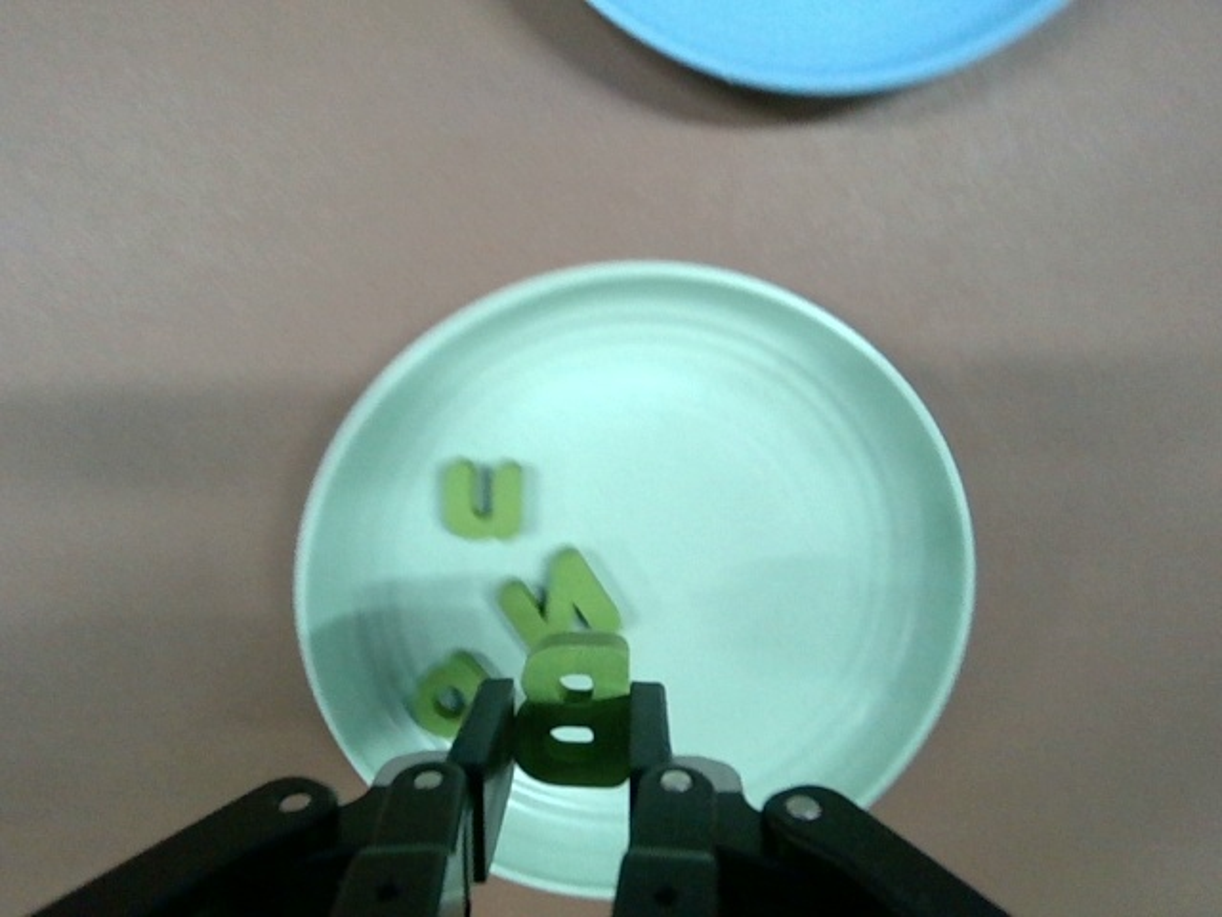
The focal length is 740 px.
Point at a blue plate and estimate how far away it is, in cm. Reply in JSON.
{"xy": [778, 46], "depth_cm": 20.2}
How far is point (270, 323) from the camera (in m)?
0.22
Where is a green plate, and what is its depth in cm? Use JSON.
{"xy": [749, 476], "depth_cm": 23.1}
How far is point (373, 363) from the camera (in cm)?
22.1
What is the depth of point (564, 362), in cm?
21.4
